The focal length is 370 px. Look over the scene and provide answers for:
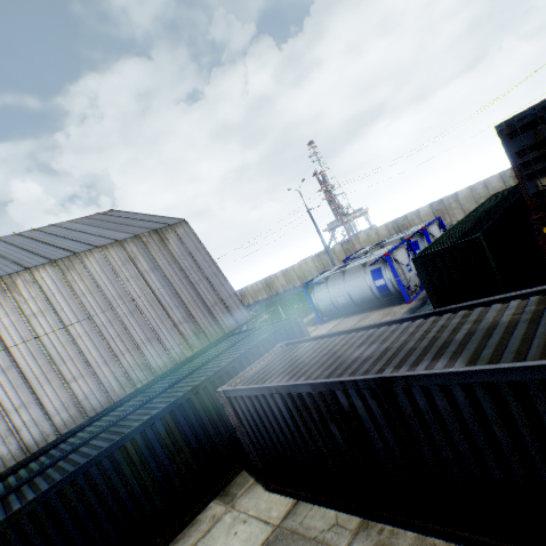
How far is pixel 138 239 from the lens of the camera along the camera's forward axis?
1072 inches

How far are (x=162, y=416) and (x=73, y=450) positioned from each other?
306 cm

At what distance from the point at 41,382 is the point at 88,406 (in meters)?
2.74

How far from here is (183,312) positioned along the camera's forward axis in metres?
26.1

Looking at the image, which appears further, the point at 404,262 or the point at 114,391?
the point at 114,391

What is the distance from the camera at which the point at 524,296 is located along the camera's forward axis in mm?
5953

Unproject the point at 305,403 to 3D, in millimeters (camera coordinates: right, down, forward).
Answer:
(649, 2574, 7044)

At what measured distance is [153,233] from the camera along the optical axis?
2808 centimetres

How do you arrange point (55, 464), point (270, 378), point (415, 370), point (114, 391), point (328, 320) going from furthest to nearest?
point (328, 320)
point (114, 391)
point (55, 464)
point (270, 378)
point (415, 370)

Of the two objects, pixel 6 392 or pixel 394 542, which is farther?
pixel 6 392

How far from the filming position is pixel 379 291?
803 inches

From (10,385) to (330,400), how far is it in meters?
19.8

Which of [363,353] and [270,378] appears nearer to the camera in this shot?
[363,353]

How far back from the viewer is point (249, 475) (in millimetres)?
10538

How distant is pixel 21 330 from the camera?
20790mm

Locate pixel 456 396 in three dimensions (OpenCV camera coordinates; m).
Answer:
(2.45, 1.66, 4.74)

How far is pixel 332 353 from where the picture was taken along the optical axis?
315 inches

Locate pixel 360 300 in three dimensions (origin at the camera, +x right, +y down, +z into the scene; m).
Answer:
(5.26, 1.72, 21.60)

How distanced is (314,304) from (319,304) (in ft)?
1.26

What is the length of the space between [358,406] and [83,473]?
697 cm

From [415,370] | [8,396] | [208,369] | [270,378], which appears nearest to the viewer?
[415,370]

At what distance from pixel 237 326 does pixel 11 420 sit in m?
14.3

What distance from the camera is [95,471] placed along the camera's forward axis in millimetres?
8834
